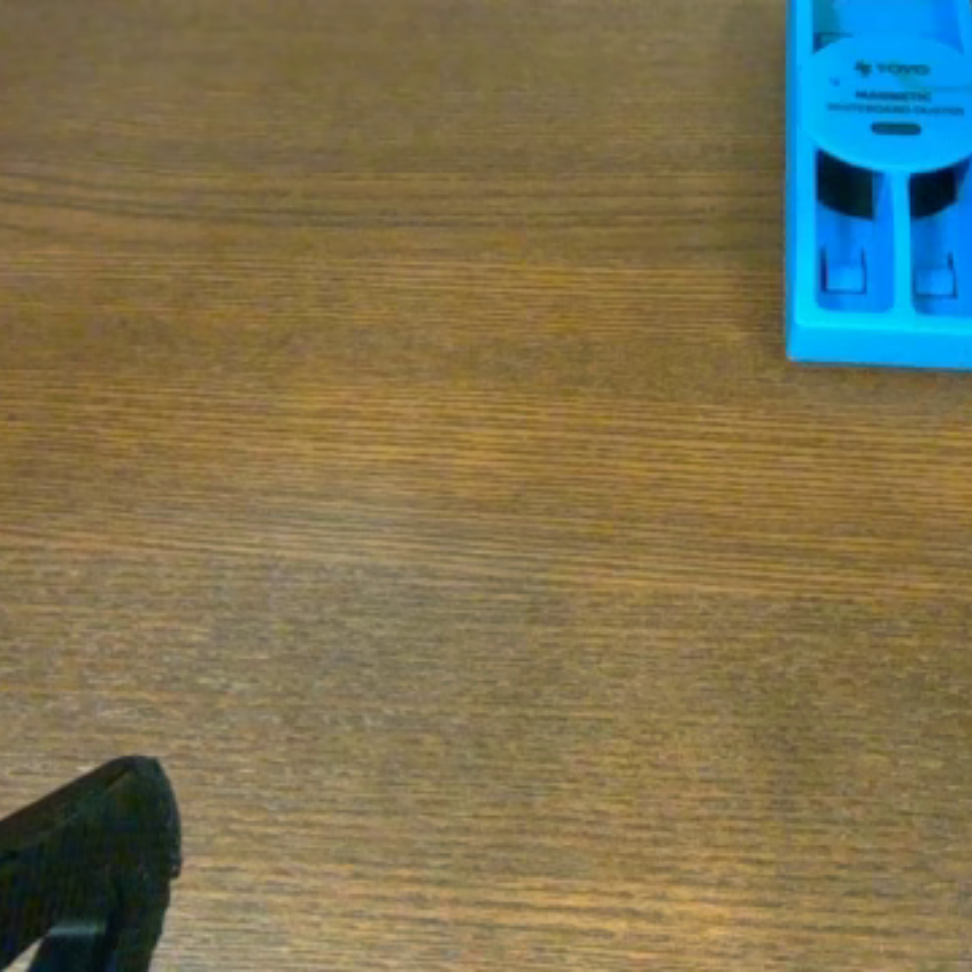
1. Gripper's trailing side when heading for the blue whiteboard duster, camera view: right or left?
Left.
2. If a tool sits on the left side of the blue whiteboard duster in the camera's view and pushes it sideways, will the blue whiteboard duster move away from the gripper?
Yes.
